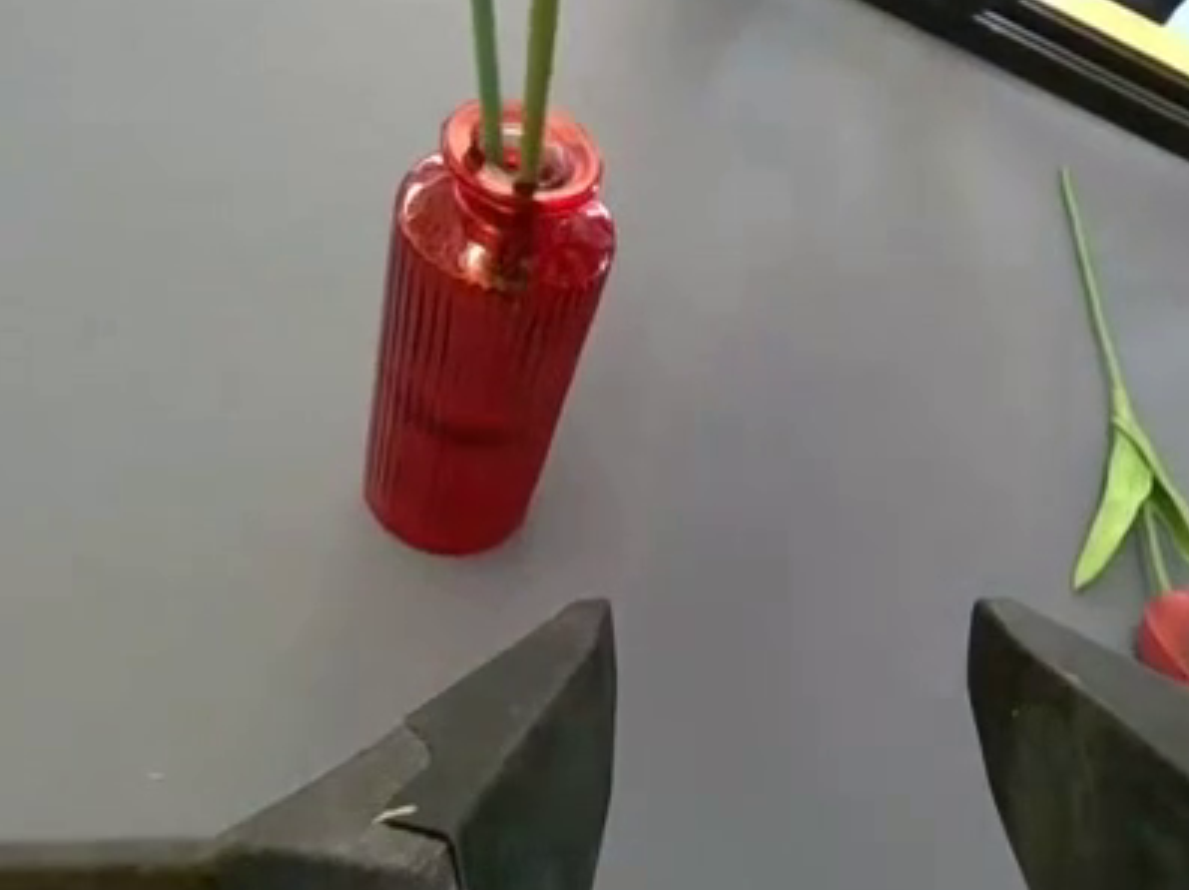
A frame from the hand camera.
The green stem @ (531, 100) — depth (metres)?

Around 0.200 m.

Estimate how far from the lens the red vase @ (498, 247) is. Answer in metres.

Around 0.211 m.

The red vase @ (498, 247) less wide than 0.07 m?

Yes.

